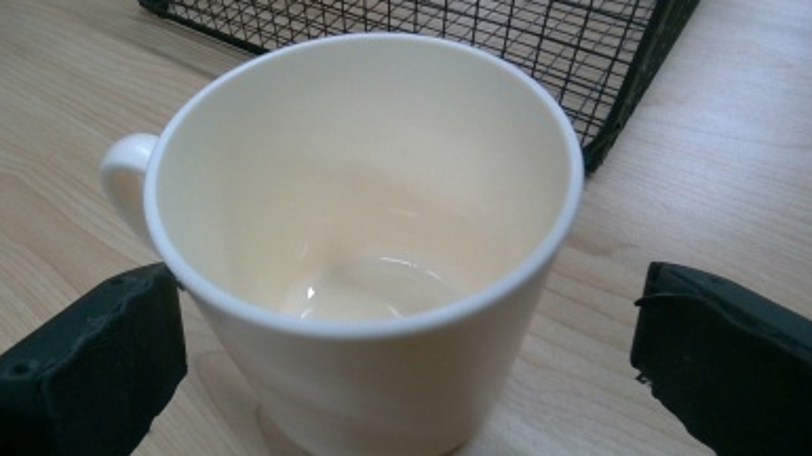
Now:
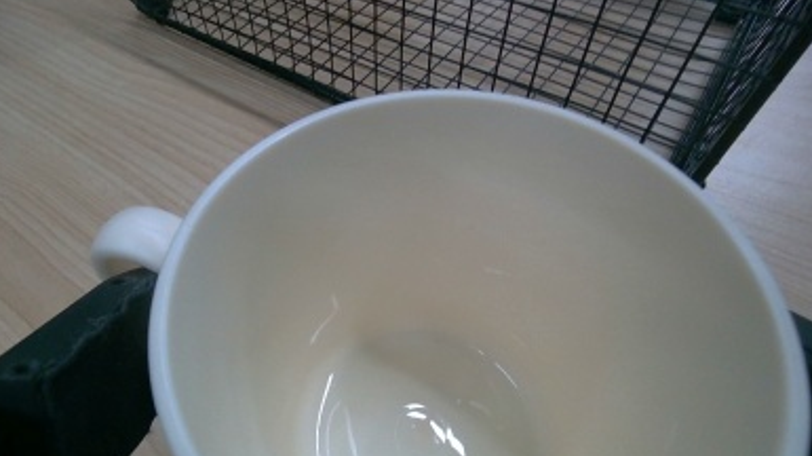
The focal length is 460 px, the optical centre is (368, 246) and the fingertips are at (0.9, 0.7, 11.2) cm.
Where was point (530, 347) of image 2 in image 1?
[463, 254]
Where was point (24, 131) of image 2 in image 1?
[42, 113]
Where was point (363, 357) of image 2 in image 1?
[334, 279]
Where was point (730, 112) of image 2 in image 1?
[641, 66]
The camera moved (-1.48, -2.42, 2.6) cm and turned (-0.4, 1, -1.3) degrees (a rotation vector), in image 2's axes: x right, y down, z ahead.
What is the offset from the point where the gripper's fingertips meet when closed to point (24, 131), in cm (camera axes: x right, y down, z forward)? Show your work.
In image 1: (42, 113)
Lens distortion: small
Corrected for the turn = (42, 113) rotated by (0.4, -1, 1.3) degrees = (32, 100)
Disparity in y = 100 - 131 = -31 px
Pixels from centre = 100 - 246 = -146 px
Depth = (focal length · move down - pixels from centre · move ahead) / disparity = (460 · (-2.42) - (-146) · 2.6) / (-31) = (-1113.2 - (-379.6)) / (-31) = -733.6 / (-31) = 23.7 cm
Right of the camera ≈ -18.0 cm
Down from the camera ≈ -6.0 cm
Offset = (right, down, depth) - fingertips = (-18.0, -6.0, 23.7) - (0.9, 0.7, 11.2) = (-18.9, -6.7, 12.5) cm
Is that point where the fingertips would close? no
